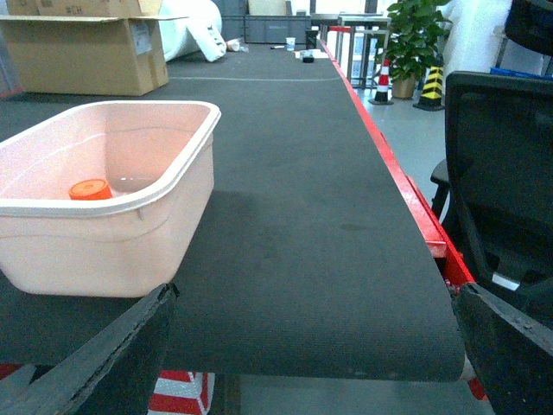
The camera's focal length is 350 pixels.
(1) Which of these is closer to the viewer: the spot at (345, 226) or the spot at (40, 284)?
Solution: spot at (40, 284)
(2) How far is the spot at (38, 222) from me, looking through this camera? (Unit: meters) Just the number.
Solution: 0.306
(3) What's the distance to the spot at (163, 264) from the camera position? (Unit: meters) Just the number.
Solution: 0.369
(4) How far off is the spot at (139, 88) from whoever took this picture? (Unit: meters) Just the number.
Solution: 1.216
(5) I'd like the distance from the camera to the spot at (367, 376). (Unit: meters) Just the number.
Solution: 0.347
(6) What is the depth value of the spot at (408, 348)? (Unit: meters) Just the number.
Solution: 0.355
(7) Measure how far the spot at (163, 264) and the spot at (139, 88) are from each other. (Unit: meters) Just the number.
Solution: 1.054
